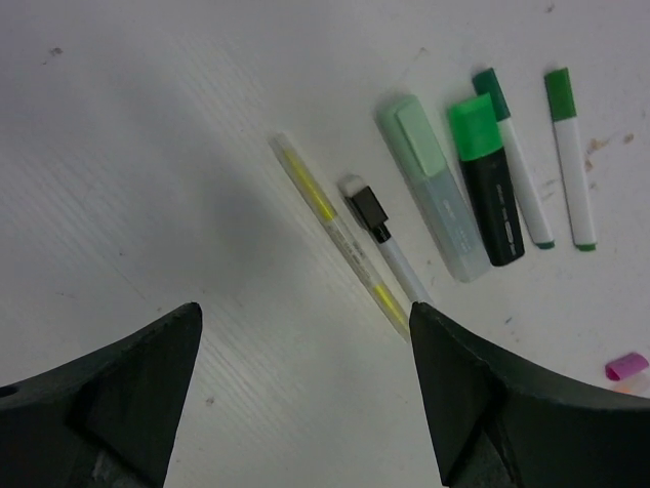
(1) the camera and pixel <127, 108> less than 11 inches apart? Yes or no?
Solution: Yes.
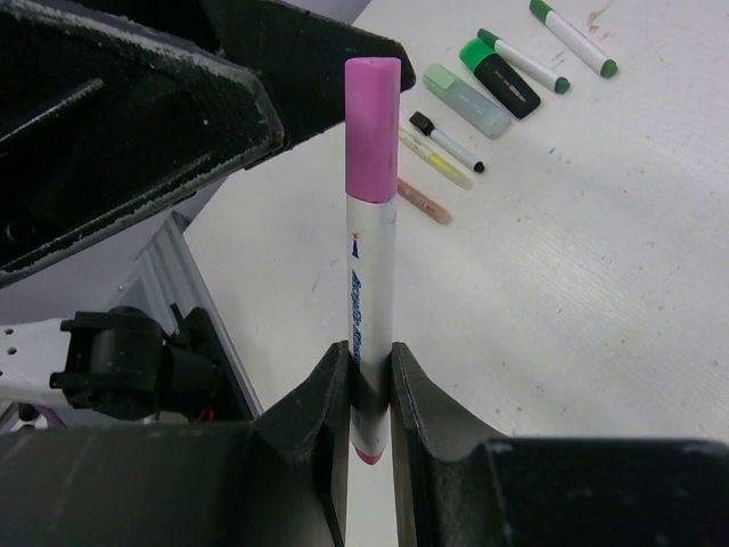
(2) the camera and pixel <277, 180> less than 40 inches apart? Yes or no?
Solution: Yes.
